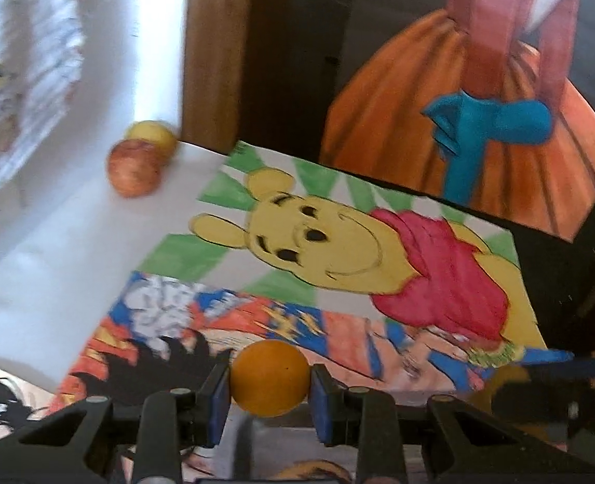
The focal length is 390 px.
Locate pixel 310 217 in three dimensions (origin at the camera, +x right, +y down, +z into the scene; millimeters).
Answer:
(14, -26, 408)

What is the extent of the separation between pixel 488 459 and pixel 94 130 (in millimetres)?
461

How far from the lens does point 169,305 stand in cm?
27.6

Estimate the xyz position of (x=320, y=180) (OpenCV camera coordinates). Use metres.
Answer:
(0.028, -0.074, 0.462)

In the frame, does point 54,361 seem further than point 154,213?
No

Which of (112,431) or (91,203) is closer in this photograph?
(112,431)

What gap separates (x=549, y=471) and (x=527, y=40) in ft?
2.30

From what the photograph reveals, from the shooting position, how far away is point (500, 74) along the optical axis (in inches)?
21.98

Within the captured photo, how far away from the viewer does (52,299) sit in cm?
25.9

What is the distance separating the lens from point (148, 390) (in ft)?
0.71

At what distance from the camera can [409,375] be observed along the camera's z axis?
252 millimetres

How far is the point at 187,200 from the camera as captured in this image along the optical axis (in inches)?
15.70

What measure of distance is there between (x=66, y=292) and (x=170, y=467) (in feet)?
0.86

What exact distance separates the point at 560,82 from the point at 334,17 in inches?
16.68

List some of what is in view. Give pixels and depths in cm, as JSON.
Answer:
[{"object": "yellow fruit", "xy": [153, 134], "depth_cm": 41.3}, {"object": "small orange fruit", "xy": [269, 379], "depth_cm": 13.6}, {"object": "wooden post", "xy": [214, 23], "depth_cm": 39.2}, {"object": "Winnie-the-Pooh drawing", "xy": [348, 252], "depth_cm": 37.4}, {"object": "red apple", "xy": [135, 166], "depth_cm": 36.5}]

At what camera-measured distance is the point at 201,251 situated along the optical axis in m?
0.34

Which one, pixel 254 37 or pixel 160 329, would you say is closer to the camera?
pixel 160 329

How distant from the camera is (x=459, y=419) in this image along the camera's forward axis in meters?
0.08
